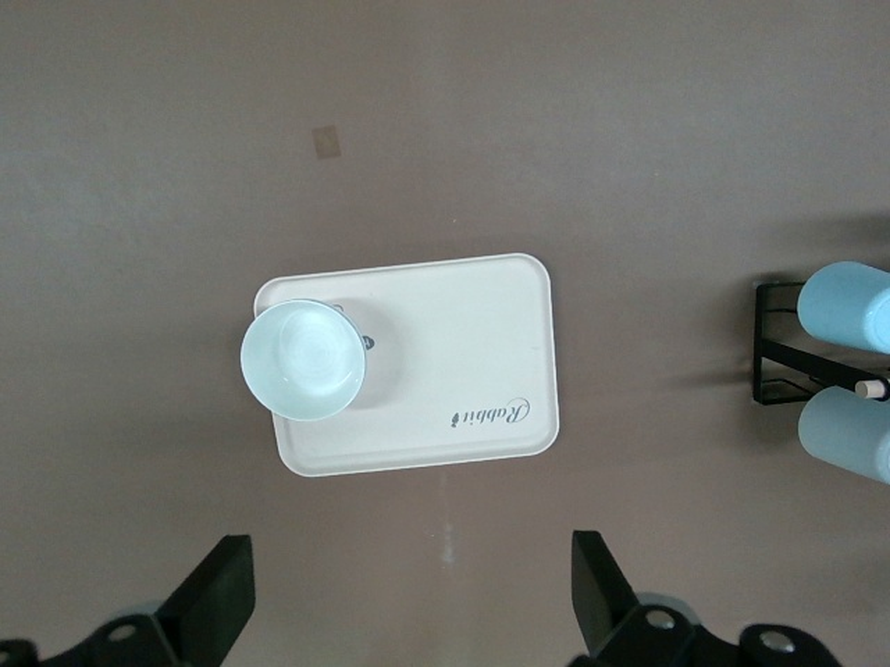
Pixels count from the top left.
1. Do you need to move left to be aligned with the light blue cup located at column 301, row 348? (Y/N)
Y.
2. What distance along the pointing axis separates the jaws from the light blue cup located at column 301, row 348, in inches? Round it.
About 15 inches.
